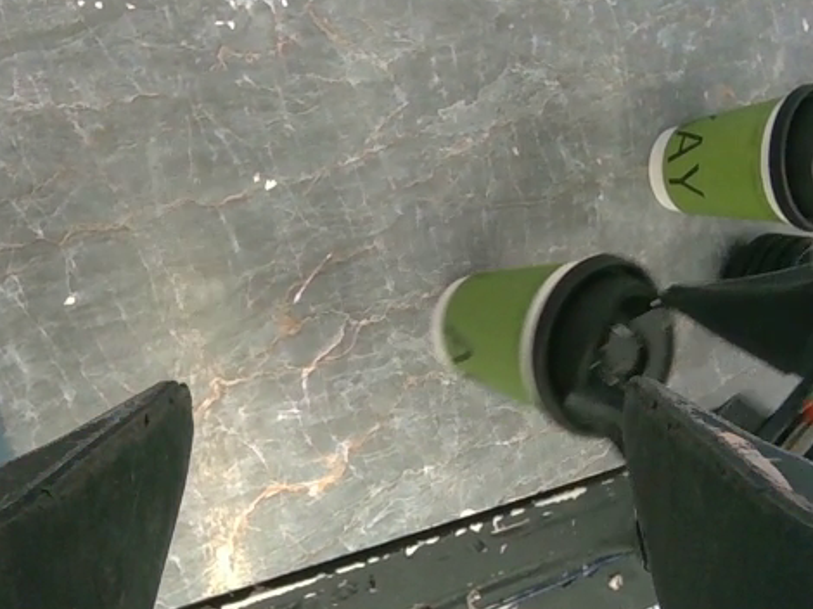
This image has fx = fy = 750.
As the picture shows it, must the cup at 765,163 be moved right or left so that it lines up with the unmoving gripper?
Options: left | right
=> left
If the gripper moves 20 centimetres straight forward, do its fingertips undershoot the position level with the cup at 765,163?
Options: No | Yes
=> Yes
